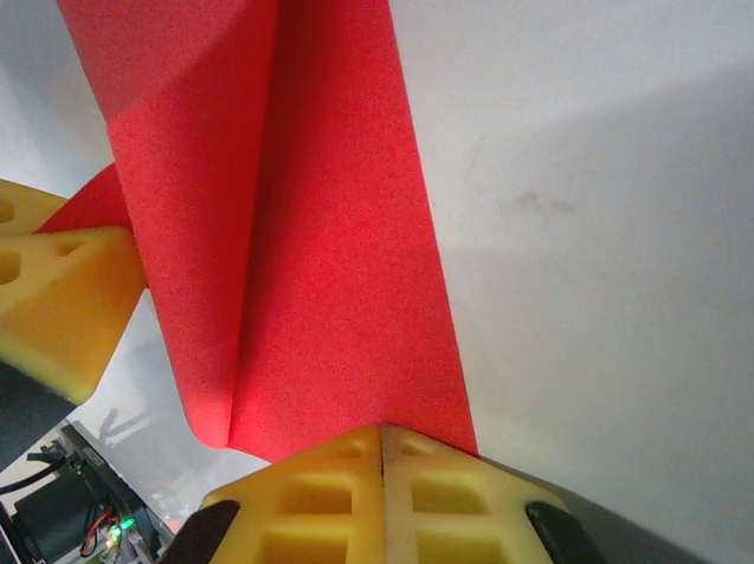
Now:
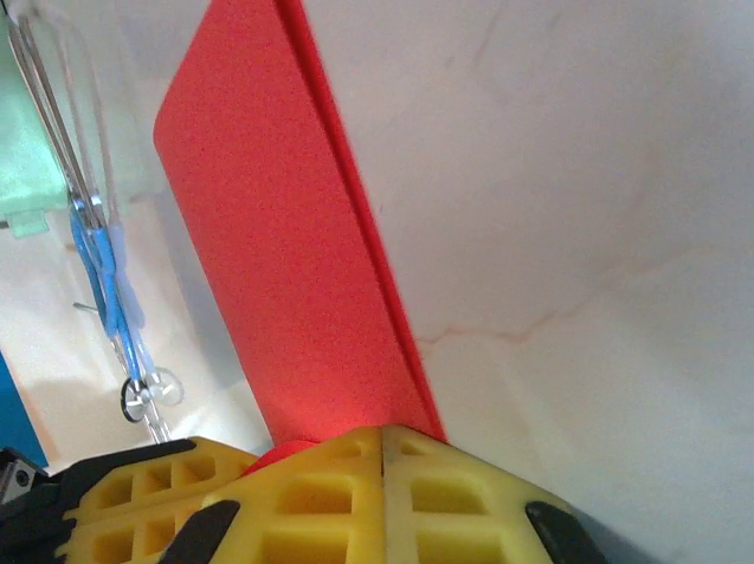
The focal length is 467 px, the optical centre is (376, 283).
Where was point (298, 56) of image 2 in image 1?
moved
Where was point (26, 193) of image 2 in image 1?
out of view
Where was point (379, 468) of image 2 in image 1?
on the gripper
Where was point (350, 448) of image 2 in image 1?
on the gripper
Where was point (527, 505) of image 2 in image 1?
on the gripper
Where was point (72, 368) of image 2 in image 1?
out of view
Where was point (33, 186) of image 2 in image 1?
out of view
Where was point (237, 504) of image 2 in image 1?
on the gripper
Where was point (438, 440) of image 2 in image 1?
on the gripper
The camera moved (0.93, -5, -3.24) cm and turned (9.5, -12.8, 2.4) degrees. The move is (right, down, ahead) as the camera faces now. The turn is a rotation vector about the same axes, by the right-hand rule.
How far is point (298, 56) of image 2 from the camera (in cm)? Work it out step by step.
Same point in image 1: it moved, so can't triangulate
Depth by eye ≈ 7.6 cm
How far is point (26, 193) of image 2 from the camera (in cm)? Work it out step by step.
Same point in image 1: out of view, so can't triangulate
Depth by eye ≈ 45.7 cm
